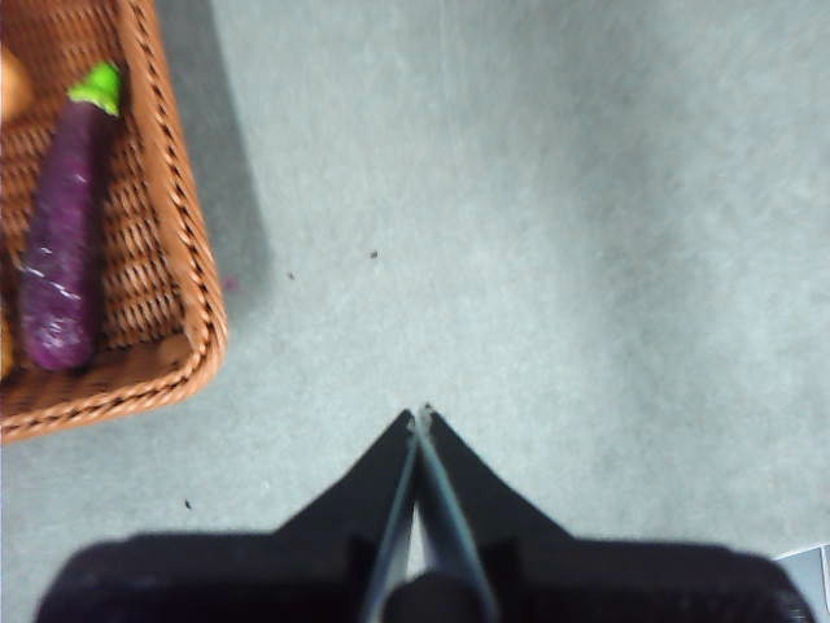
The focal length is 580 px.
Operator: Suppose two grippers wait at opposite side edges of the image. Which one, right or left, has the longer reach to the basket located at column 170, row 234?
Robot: right
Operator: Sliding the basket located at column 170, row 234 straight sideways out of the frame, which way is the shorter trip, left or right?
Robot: left
